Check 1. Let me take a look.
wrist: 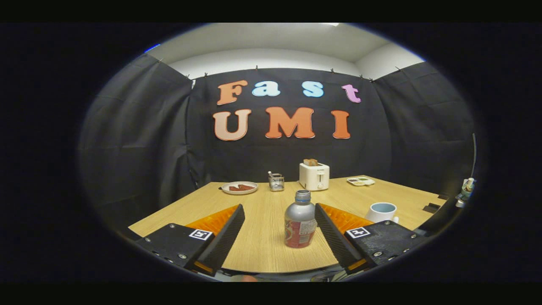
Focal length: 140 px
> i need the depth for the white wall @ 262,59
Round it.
108 cm
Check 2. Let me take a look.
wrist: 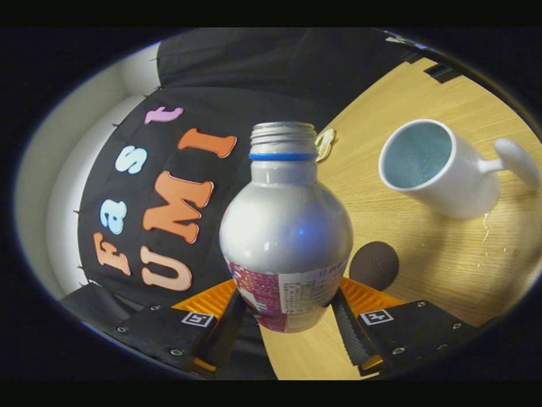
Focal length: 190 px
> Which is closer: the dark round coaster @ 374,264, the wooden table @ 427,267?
the wooden table
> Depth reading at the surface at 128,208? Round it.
63 cm
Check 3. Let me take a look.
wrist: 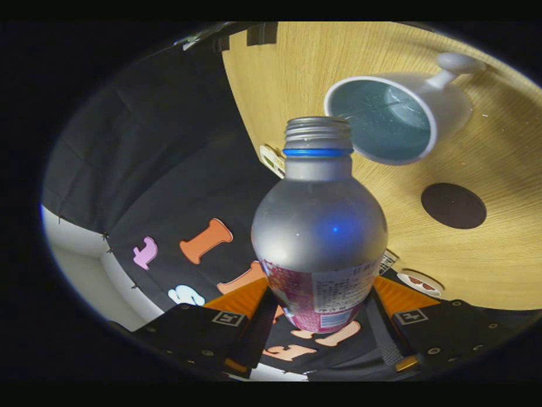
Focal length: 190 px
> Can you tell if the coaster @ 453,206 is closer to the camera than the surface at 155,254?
yep
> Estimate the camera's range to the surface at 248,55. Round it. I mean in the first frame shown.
108 cm
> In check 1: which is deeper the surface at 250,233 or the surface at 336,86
the surface at 336,86
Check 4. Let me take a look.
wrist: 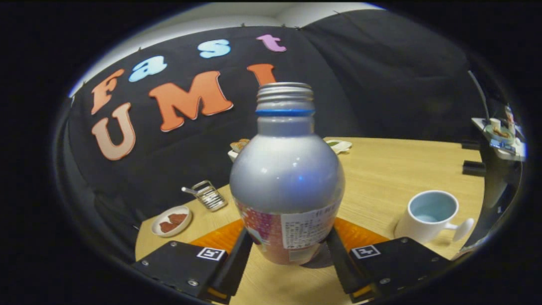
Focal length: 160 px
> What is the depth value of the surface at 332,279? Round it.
14 cm
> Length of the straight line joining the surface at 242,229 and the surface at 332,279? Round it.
16 cm
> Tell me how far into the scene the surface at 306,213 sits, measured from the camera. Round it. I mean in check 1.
23 cm
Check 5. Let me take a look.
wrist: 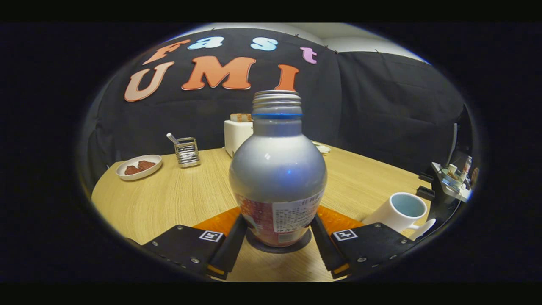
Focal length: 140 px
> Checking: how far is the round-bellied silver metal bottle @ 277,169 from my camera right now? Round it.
7 cm
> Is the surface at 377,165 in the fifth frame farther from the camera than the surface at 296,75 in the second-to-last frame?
nope
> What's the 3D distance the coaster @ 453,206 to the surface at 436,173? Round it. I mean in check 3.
5 cm
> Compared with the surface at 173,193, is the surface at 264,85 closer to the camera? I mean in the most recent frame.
nope
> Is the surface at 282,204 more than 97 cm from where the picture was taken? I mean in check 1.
nope
